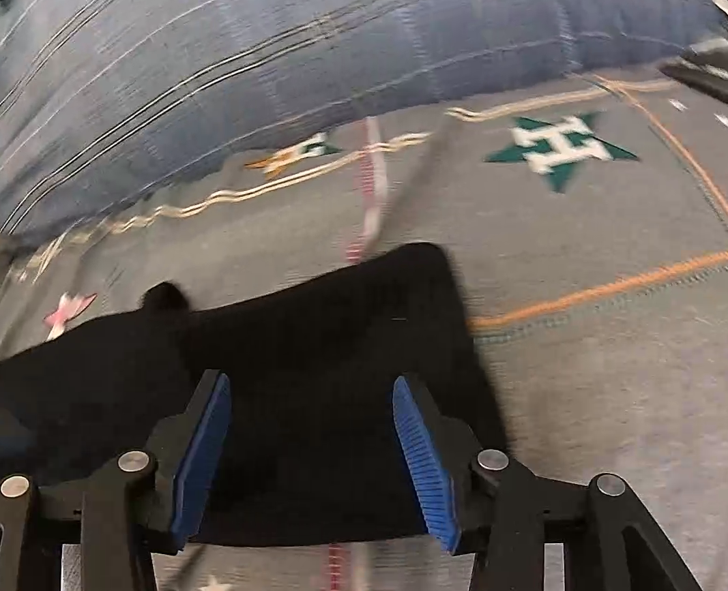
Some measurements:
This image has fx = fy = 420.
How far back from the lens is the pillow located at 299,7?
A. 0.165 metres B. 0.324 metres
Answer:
B. 0.324 metres
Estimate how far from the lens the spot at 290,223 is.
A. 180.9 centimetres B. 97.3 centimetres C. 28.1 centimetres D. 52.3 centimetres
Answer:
C. 28.1 centimetres
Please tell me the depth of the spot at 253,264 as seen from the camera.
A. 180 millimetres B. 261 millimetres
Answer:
B. 261 millimetres
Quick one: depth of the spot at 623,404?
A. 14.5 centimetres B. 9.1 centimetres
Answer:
A. 14.5 centimetres
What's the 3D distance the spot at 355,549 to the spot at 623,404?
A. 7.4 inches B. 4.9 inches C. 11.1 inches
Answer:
B. 4.9 inches
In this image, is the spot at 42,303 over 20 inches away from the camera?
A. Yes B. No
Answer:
B. No
